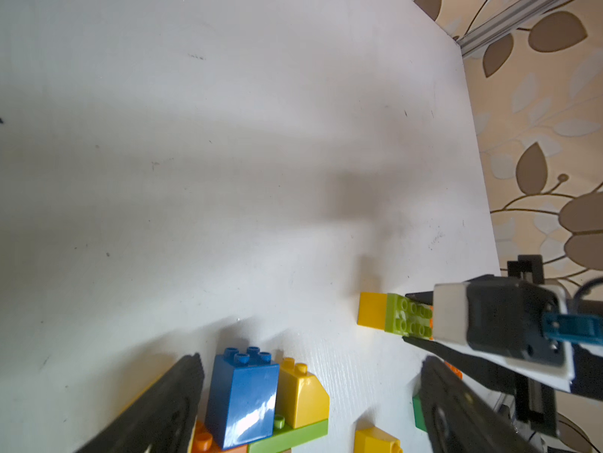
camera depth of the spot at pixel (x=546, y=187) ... 549 mm
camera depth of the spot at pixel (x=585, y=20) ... 482 mm
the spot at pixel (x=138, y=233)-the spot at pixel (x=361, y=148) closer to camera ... the spot at pixel (x=138, y=233)
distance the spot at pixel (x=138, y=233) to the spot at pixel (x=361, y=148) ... 237 mm
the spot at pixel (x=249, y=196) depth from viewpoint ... 199 mm
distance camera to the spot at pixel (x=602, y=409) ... 510 mm
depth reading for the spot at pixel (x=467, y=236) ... 463 mm
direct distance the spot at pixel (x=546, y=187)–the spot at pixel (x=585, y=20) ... 313 mm
